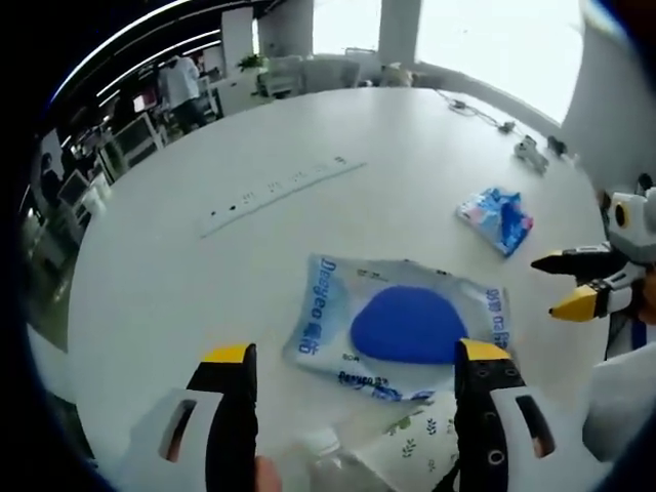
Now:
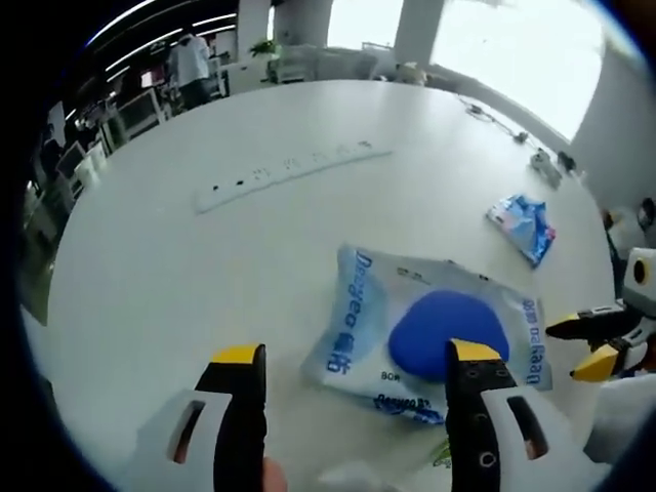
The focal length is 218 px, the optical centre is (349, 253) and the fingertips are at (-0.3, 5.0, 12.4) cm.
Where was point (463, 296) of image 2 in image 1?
[420, 290]
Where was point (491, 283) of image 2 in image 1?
[449, 277]
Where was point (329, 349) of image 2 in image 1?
[300, 335]
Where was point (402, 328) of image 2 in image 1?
[361, 318]
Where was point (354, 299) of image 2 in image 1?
[318, 297]
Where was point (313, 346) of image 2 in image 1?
[289, 334]
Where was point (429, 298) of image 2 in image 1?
[387, 293]
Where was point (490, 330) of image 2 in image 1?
[448, 320]
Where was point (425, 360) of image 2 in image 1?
[383, 345]
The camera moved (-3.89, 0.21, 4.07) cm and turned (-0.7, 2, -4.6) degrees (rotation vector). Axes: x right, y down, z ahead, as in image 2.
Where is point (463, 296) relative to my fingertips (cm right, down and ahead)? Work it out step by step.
Match in image 1: (420, 290)
Lens distortion: too large to triangulate
Depth by eye: about 16.6 cm
Right of the camera: about 9.8 cm
Down from the camera: about 3.7 cm
From the fingertips = (right, down, depth) - fingertips = (9.8, 3.7, 16.6) - (-0.3, 5.0, 12.4) = (10.1, -1.3, 4.2) cm
If I closed now, would that point be between the fingertips? no
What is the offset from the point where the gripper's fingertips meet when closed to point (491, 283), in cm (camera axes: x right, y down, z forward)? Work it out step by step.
Match in image 1: (449, 277)
Lens distortion: too large to triangulate
Depth by eye: about 17.7 cm
Right of the camera: about 13.7 cm
Down from the camera: about 2.9 cm
From the fingertips = (right, down, depth) - fingertips = (13.7, 2.9, 17.7) - (-0.3, 5.0, 12.4) = (14.0, -2.1, 5.3) cm
If I closed now, would that point be between the fingertips? no
